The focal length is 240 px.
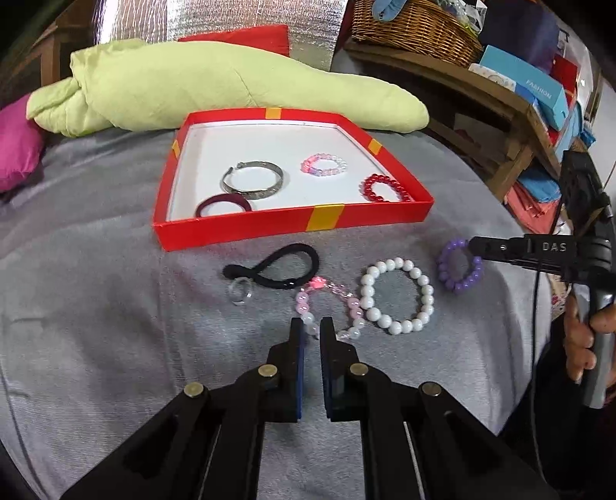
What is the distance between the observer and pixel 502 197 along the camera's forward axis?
0.526 metres

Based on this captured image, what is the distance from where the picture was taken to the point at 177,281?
0.151 meters

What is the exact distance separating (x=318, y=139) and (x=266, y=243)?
0.228 metres

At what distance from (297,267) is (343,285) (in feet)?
0.118

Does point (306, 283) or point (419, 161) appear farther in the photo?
point (419, 161)

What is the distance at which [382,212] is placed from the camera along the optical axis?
208 millimetres

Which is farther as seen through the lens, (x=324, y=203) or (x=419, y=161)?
(x=419, y=161)

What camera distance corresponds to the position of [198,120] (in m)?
0.298

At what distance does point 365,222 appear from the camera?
0.213 meters

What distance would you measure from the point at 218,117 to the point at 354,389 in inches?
15.67

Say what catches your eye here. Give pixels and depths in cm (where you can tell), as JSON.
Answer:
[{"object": "long pale-green stuffed cushion", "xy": [216, 84], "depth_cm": 26.9}, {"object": "black elastic hair tie", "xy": [277, 265]}, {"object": "pink-and-clear beaded bracelet", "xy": [329, 307]}, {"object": "red cushion", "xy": [250, 37]}, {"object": "small clear ring", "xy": [241, 292]}, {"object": "small pink-and-white beaded bracelet", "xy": [323, 165]}]

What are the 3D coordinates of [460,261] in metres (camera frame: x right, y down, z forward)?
(0.158, -0.003, 0.208)

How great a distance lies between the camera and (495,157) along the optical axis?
0.559m

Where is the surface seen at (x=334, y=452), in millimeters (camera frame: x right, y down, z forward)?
(15, 108, 103)

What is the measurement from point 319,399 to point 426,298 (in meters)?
0.112

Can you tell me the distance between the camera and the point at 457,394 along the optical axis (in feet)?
0.426

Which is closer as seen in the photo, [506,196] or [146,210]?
[146,210]

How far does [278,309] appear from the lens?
0.497ft
